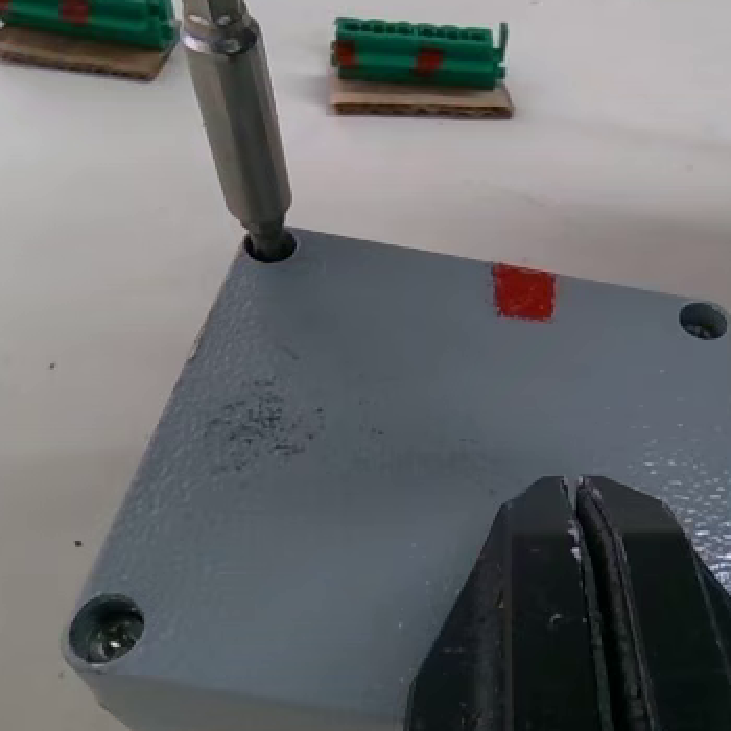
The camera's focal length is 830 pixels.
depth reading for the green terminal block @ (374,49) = 8.6 in
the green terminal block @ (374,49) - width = 0.6 in
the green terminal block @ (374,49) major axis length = 1.8 in
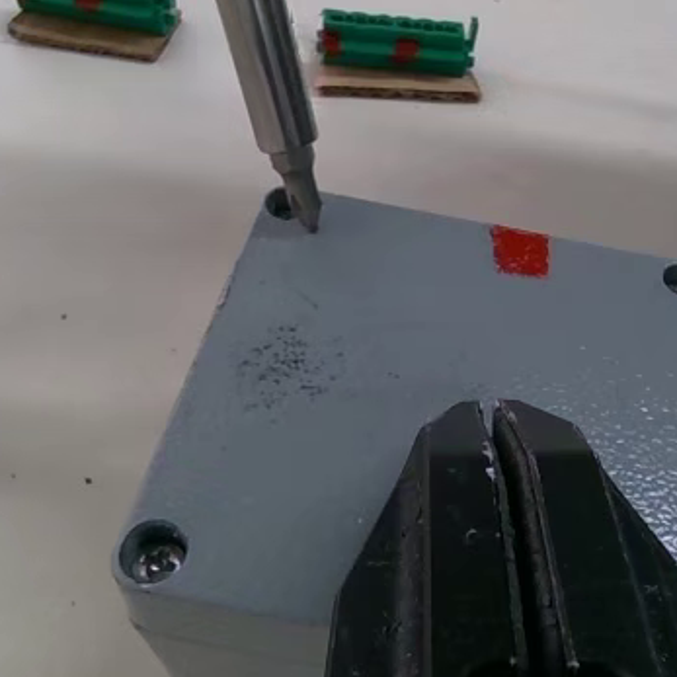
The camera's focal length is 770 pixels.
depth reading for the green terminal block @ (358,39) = 8.9 in
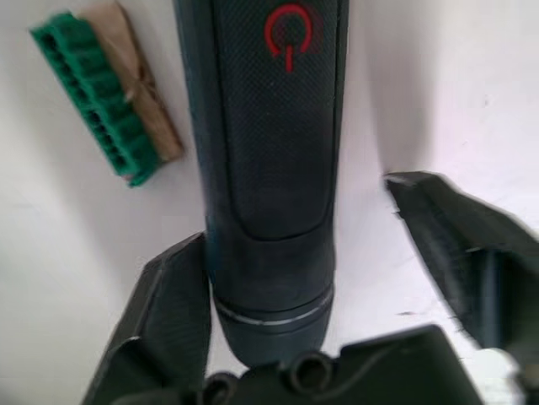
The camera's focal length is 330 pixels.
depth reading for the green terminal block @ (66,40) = 3.1 in
